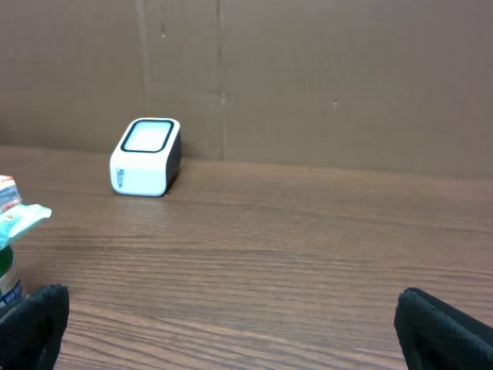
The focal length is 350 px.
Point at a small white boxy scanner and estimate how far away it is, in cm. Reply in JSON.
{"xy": [147, 153], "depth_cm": 52.0}
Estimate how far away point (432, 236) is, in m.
0.421
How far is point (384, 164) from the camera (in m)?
0.591
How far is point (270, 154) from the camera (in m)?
0.632
